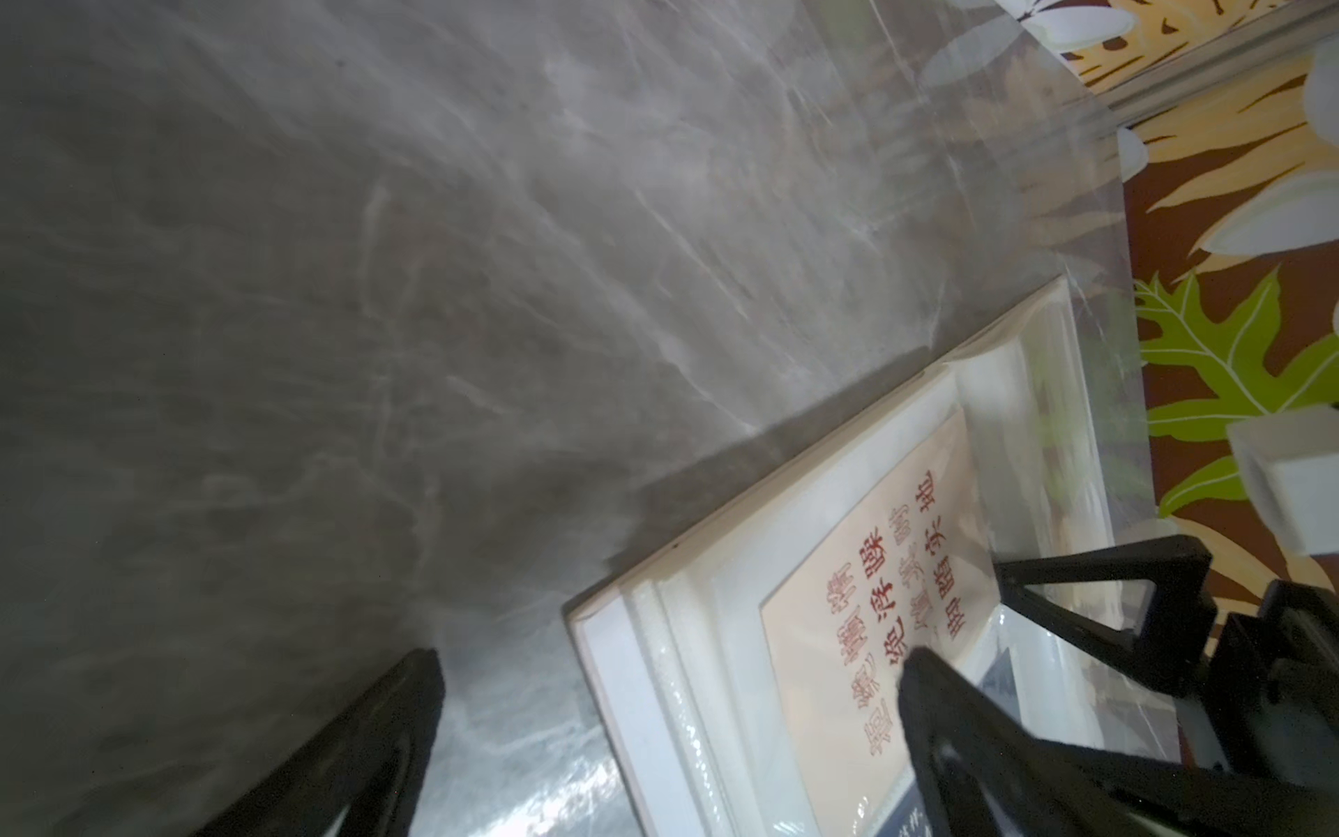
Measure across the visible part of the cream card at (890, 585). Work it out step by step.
Actual size ≈ 14.9 cm
Opposite edges: (797, 756), (968, 444)
Size in pixels = √((968 - 797)² + (756 - 444)²) = 356 px
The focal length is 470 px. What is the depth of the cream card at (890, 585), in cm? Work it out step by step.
Depth = focal length · actual size / size in pixels = 470 · 14.9 / 356 = 19.7 cm
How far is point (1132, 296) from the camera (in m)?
0.461
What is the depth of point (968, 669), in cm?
21.1
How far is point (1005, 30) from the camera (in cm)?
31.3
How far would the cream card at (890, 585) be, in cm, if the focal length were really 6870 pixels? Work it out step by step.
Depth = focal length · actual size / size in pixels = 6870 · 14.9 / 356 = 287.5 cm
